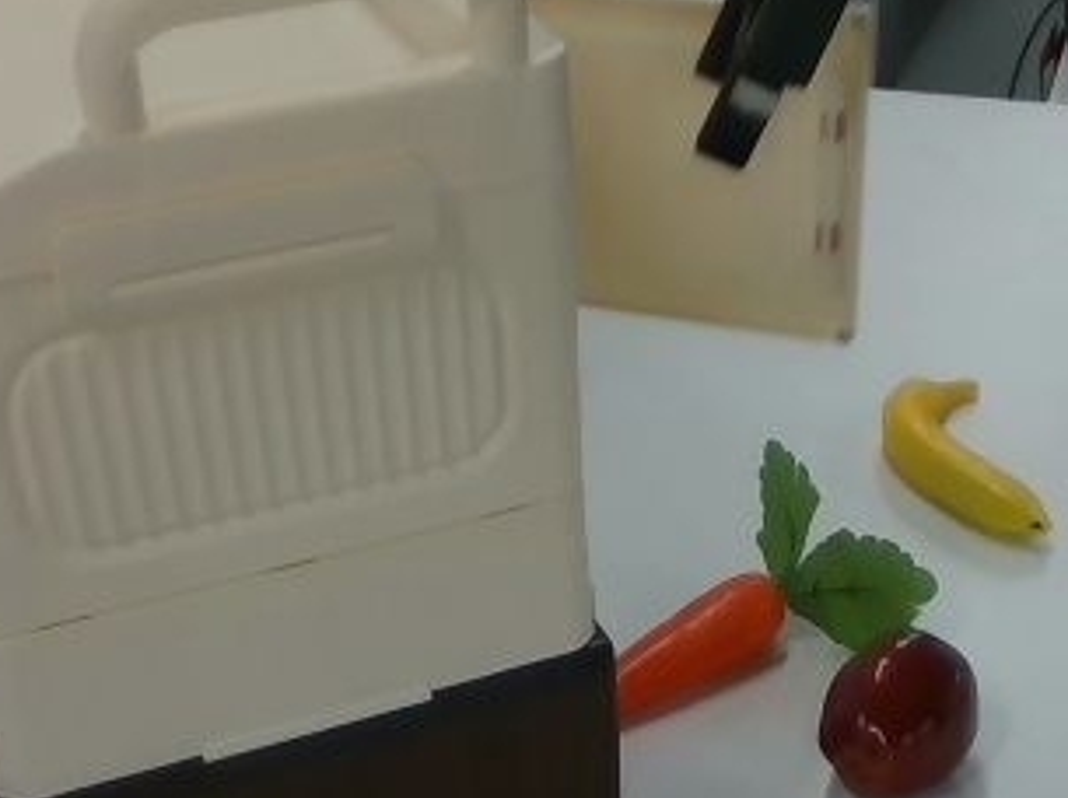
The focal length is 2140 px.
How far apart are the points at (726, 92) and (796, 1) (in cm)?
5.3
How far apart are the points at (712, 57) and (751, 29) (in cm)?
10.4
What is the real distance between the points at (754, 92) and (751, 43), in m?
0.034
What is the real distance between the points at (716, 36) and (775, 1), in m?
0.126
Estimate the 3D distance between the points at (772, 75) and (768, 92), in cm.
1.3
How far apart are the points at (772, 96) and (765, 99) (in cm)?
0.3
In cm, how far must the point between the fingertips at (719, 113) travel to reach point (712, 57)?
4.4
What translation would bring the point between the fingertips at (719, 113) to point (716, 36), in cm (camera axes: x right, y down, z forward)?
0.0, -3.9, 2.6
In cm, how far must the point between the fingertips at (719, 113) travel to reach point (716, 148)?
4.9
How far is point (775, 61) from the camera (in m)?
0.784
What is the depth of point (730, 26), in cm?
89.4
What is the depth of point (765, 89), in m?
0.807
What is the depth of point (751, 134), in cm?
81.7
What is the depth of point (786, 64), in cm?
78.4
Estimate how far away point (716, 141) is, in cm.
82.0
